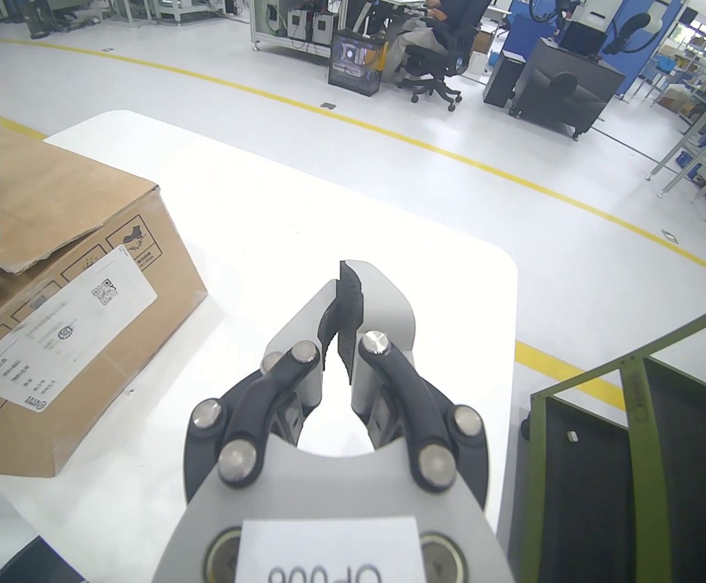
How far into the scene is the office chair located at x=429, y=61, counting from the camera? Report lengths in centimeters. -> 231.4 centimeters.
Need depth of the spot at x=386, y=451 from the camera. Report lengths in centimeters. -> About 6.0 centimeters from the camera.
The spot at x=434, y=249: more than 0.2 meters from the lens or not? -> yep
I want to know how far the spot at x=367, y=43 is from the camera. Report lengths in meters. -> Looks like 2.240 meters.
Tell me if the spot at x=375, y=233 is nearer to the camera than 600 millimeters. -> yep
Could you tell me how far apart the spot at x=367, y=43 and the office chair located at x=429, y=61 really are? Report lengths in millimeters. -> Straight line: 591 millimeters.
